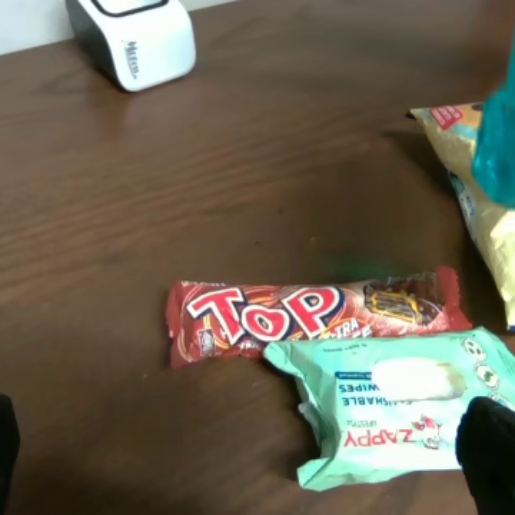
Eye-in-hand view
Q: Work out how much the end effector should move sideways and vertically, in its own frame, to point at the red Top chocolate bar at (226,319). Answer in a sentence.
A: The alignment correction needed for the red Top chocolate bar at (226,319) in the gripper's own frame is 4mm left and 71mm down.
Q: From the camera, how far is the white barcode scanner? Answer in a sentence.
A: The camera depth at the white barcode scanner is 412mm.
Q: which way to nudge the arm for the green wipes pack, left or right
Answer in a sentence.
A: In this image, the green wipes pack sits on the gripper's right.
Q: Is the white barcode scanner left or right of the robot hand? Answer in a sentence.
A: Relative to the gripper, the white barcode scanner is on the left.
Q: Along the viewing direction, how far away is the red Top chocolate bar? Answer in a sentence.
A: The red Top chocolate bar has a depth from the camera of 257mm.
